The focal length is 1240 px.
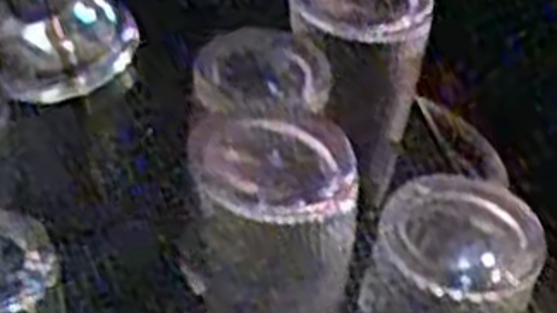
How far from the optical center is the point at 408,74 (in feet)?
2.252

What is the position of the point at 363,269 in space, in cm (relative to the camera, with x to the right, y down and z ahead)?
(4.3, 5.7, 63.1)

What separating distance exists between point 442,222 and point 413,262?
0.045m

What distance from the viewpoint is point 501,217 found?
0.624 meters

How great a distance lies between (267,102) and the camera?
0.576 m

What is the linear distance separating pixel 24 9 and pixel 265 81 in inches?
5.04

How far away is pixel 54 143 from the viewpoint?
2.105ft

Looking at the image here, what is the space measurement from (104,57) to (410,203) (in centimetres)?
17.1

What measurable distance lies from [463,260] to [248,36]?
0.156 m

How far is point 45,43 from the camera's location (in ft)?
2.054

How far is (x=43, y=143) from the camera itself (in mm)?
638

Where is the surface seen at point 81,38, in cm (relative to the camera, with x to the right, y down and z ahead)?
(-10.1, -6.0, 64.0)

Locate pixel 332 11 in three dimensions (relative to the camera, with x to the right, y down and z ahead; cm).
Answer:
(2.7, -7.3, 63.7)

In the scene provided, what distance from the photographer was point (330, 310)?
63.1 cm

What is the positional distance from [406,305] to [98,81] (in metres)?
0.193

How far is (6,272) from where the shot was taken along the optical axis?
50.6 centimetres

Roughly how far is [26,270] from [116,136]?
0.155 m

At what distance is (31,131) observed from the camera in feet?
2.071
